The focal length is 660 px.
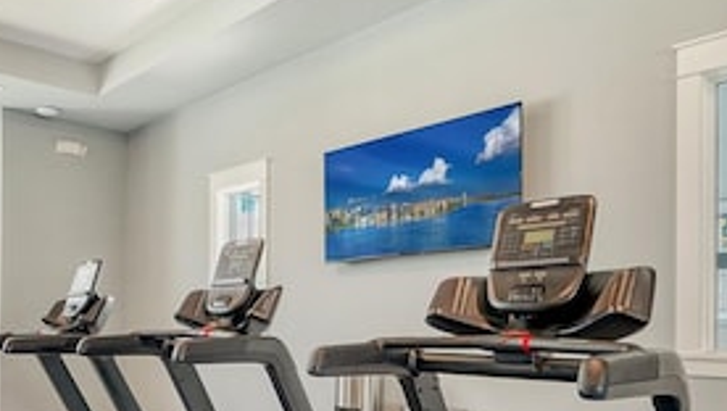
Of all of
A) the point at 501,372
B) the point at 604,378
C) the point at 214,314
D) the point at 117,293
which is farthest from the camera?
the point at 117,293

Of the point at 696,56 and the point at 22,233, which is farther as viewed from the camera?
the point at 22,233

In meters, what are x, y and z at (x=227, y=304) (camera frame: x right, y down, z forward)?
(-0.71, 0.51, 3.29)

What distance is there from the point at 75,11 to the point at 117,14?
12.7 inches

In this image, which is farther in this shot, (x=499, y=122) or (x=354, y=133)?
(x=354, y=133)

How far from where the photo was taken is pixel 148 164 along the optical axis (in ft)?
22.1

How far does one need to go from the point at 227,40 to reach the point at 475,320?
3.30 m

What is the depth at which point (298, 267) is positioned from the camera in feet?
17.2

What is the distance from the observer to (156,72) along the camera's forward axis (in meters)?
5.52

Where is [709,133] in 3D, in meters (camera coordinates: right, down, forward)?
(1.60, -0.30, 3.77)

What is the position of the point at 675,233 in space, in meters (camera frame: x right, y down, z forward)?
(1.48, 0.18, 3.76)

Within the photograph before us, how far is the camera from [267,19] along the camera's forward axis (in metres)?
4.81

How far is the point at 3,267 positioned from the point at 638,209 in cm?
518

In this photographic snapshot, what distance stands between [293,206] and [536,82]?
1978 mm

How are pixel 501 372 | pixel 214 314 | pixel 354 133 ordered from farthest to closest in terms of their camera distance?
pixel 354 133 → pixel 214 314 → pixel 501 372

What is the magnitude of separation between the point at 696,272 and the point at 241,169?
11.4ft

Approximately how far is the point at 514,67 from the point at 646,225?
1227 millimetres

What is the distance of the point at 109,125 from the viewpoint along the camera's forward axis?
679 cm

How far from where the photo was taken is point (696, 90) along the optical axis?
3.81 metres

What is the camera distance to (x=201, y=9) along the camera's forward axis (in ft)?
16.6

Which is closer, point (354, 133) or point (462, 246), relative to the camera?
point (462, 246)

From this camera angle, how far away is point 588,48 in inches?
165

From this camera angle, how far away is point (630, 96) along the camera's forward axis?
402 cm
